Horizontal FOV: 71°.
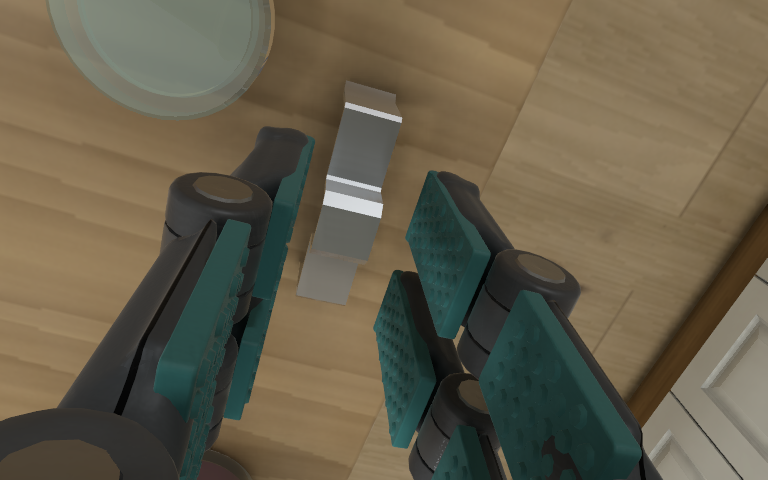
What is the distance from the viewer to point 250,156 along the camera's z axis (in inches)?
4.25

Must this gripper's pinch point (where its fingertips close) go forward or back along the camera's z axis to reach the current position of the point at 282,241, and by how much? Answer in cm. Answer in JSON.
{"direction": "back", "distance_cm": 3.5}

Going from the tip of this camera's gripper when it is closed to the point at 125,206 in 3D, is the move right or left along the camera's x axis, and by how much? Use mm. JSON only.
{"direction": "left", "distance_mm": 76}

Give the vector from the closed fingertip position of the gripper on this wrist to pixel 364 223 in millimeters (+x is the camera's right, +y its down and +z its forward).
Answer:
(3, -12, 17)

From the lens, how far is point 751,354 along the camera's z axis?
3.424 ft

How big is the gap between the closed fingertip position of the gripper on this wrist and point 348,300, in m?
0.073

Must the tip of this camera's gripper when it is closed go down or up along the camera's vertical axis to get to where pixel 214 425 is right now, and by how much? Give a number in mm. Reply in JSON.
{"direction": "down", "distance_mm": 27}

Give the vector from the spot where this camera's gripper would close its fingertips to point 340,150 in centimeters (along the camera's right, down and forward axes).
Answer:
(-0.3, -3.3, 2.1)

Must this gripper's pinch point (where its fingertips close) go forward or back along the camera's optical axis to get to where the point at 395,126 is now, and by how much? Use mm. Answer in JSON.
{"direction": "forward", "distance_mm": 19}

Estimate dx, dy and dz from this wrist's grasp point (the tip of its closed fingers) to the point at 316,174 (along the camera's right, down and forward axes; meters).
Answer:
(-0.014, -0.029, 0.049)

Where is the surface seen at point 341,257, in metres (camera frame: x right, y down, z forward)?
(-0.012, 0.005, 0.151)

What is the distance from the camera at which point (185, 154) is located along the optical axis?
0.171m

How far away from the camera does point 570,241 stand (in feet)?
3.822

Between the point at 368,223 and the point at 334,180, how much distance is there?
1.7 cm

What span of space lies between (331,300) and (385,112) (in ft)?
0.201

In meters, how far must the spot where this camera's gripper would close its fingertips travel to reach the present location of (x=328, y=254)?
0.023

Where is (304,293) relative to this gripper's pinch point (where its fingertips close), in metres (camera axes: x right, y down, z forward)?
(-0.016, 0.009, 0.040)

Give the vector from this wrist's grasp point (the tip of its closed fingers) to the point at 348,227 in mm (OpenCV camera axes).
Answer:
(-1, -11, 17)

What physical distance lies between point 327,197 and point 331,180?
0.034ft

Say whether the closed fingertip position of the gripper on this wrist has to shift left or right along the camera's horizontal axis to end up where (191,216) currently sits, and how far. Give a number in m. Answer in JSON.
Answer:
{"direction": "left", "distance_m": 0.019}
